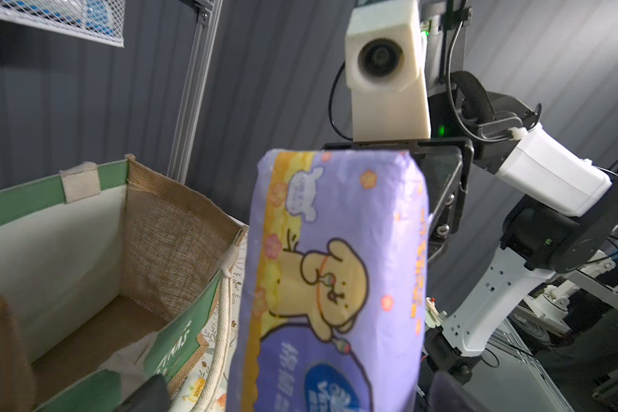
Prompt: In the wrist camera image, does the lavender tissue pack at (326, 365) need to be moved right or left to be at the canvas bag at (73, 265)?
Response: Left

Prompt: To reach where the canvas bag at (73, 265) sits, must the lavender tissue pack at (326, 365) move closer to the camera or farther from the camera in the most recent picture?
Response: Farther

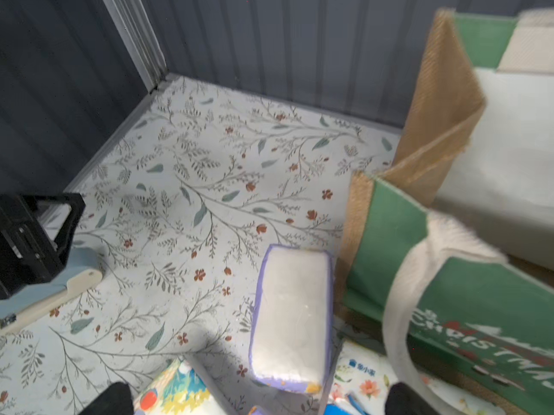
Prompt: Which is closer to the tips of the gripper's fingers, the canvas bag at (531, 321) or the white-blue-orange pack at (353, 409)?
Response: The canvas bag

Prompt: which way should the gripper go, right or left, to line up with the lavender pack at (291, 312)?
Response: Right

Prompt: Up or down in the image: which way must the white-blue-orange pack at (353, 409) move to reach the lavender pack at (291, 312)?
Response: Up

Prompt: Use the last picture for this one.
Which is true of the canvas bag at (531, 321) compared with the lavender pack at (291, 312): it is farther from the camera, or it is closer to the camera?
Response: Closer

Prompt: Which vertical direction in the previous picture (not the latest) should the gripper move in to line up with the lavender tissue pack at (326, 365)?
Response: Up

